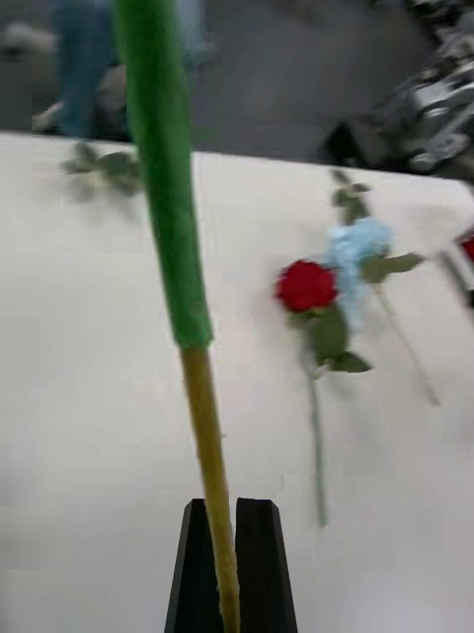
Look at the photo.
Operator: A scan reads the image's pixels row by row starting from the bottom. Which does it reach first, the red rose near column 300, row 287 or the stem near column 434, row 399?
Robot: the stem
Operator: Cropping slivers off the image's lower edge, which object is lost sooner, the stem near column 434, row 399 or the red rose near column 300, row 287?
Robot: the stem
